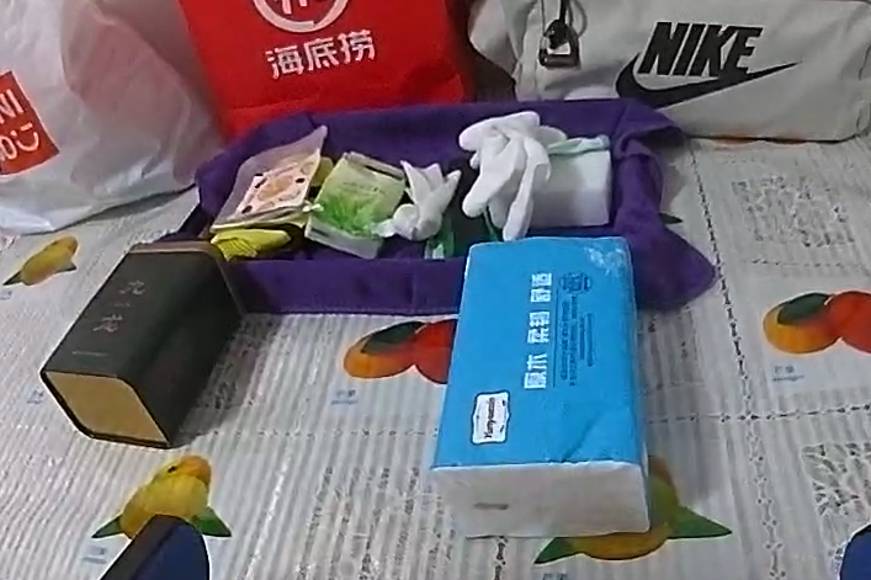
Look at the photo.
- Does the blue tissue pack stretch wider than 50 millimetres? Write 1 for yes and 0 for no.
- 1
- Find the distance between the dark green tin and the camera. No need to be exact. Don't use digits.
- three hundred eighty-seven millimetres
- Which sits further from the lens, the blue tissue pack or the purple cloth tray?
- the purple cloth tray
